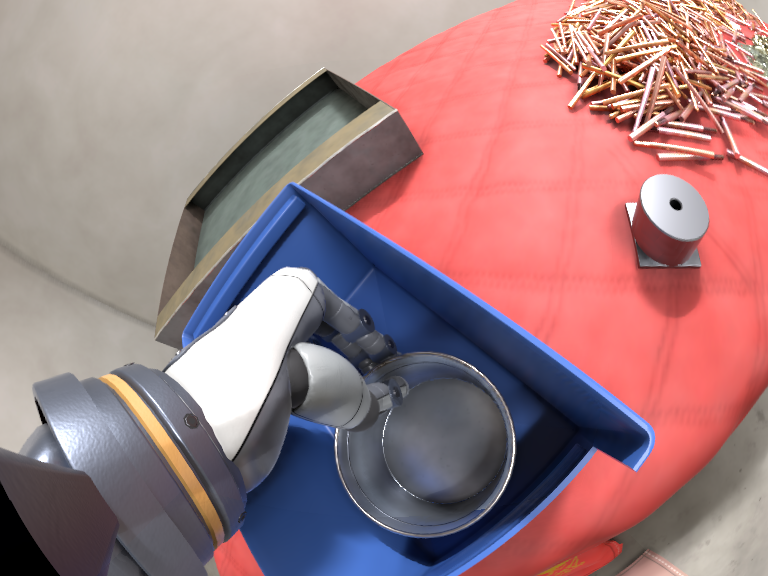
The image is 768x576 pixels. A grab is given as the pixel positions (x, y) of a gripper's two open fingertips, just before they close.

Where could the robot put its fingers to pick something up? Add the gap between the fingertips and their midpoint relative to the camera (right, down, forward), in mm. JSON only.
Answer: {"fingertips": [[623, 246], [710, 241]], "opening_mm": 85, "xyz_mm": [213, -33, 141]}

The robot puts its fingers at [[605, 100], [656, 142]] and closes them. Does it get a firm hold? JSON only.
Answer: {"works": false, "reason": "off_balance"}

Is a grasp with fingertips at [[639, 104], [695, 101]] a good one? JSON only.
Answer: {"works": false, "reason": "misses"}

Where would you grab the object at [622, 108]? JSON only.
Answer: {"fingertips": [[646, 68], [688, 96]]}

